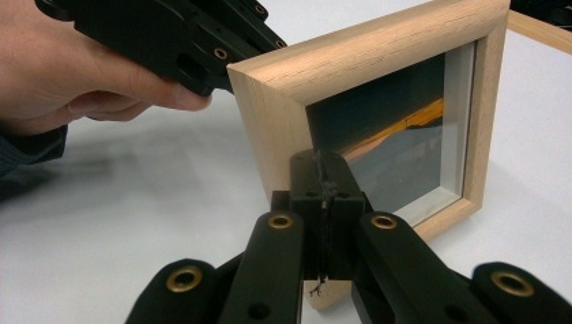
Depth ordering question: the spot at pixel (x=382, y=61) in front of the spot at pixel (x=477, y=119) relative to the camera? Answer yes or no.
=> Yes
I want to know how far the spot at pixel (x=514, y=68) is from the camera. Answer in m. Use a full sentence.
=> The distance between the lens and the spot at pixel (x=514, y=68) is 0.288 m.
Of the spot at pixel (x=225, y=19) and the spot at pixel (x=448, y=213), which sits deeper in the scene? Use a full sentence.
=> Between the spot at pixel (x=225, y=19) and the spot at pixel (x=448, y=213), the one lying at greater depth is the spot at pixel (x=448, y=213).
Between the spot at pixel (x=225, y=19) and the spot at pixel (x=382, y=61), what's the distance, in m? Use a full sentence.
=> The 3D distance between the spot at pixel (x=225, y=19) and the spot at pixel (x=382, y=61) comes to 0.080 m.
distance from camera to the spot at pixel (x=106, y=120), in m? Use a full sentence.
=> The camera depth at the spot at pixel (x=106, y=120) is 0.169 m.
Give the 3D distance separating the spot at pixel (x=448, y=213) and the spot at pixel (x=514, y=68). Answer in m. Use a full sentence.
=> The 3D distance between the spot at pixel (x=448, y=213) and the spot at pixel (x=514, y=68) comes to 0.216 m.
